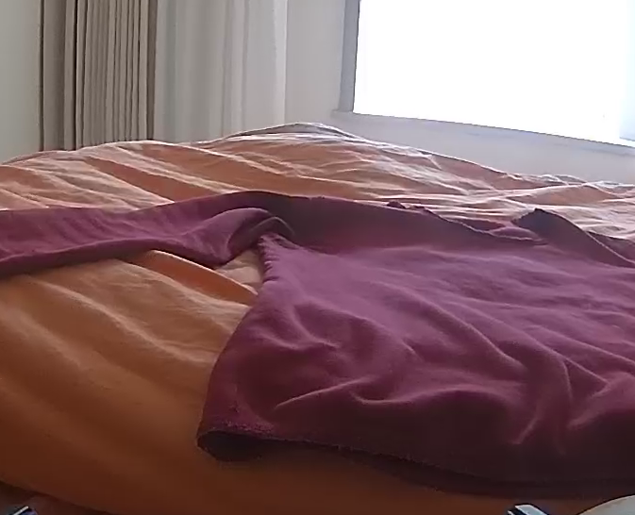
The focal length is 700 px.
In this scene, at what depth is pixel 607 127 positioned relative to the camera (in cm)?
329.0

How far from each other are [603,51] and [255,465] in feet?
11.327

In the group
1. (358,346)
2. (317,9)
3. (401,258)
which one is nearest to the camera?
(358,346)

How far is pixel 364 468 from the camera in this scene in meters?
0.328

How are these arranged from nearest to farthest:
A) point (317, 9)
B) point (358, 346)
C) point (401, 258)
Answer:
1. point (358, 346)
2. point (401, 258)
3. point (317, 9)

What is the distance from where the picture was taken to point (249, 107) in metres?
2.969

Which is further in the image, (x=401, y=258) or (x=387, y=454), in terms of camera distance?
(x=401, y=258)

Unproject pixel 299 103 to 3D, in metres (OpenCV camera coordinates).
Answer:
(-0.073, -0.675, 3.048)

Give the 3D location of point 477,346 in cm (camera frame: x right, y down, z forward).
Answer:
(9.4, 5.1, 40.4)

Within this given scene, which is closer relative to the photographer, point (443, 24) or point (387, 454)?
point (387, 454)

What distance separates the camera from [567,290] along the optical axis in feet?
1.941

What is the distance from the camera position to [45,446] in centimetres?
35.2

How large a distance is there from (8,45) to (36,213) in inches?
98.45

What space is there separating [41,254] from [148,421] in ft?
0.538

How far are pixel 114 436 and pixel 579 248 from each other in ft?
1.819

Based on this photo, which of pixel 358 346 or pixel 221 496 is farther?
pixel 358 346

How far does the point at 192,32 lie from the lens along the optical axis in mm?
2921

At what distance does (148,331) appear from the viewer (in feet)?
1.321

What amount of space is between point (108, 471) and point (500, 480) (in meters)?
0.199

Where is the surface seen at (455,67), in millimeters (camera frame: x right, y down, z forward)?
(659, -914, 3259)

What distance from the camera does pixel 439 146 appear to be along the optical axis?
304.4cm

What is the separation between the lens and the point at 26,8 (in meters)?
2.733

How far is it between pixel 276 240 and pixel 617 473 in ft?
1.271
